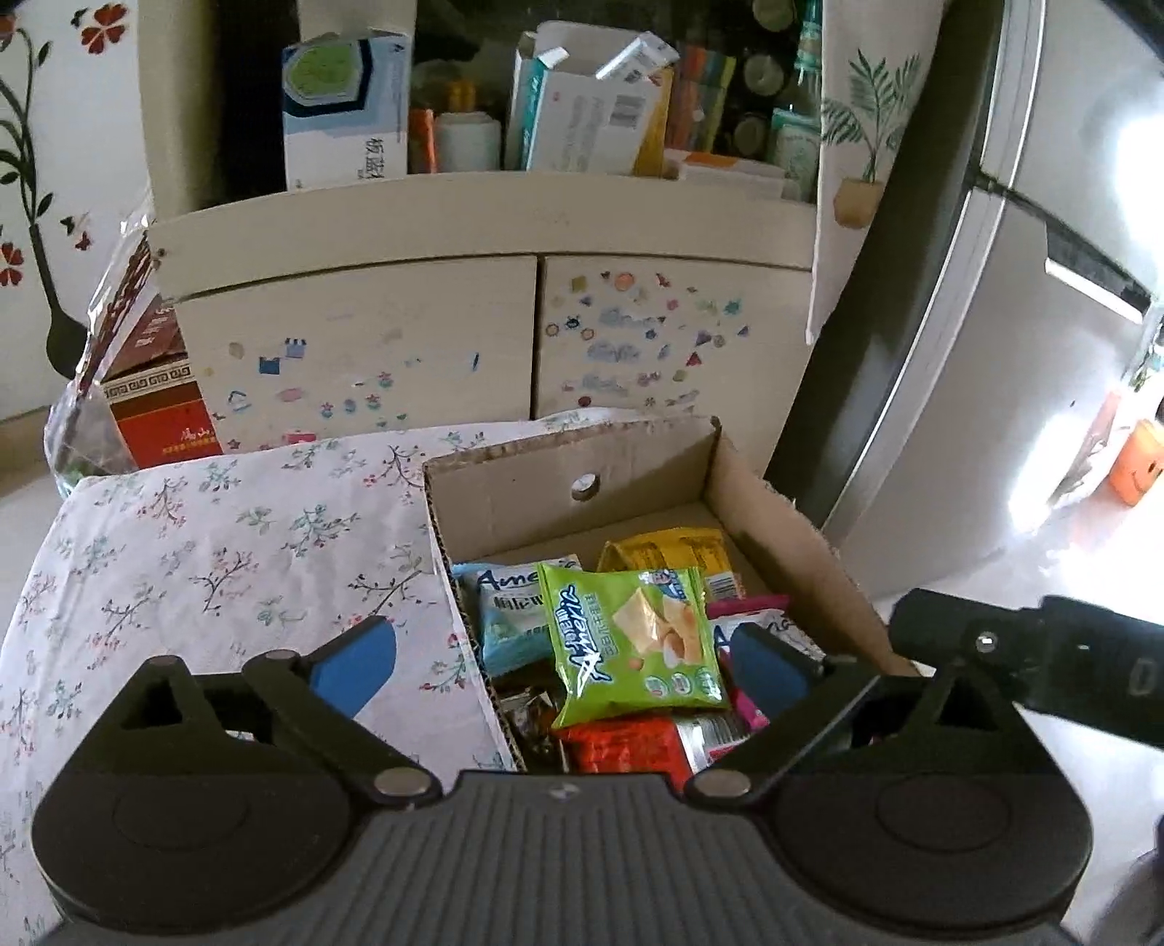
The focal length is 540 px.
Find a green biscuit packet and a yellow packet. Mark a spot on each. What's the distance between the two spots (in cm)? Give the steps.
Green biscuit packet: pixel (628, 635), depth ≈ 21.0 cm
Yellow packet: pixel (681, 546), depth ≈ 29.4 cm
Difference in the image plane ≈ 4.8 cm
Depth difference = 29.4 − 21.0 = 8.4 cm
Distance = √(difference in the image plane² + depth difference²) = √(4.8² + 8.4²) = 9.7 cm
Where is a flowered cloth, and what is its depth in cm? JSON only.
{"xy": [216, 563], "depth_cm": 30.2}
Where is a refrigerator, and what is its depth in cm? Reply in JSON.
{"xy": [1004, 290], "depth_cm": 31.6}
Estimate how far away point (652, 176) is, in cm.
33.3
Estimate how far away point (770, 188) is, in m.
0.343
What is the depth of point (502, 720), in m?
0.190
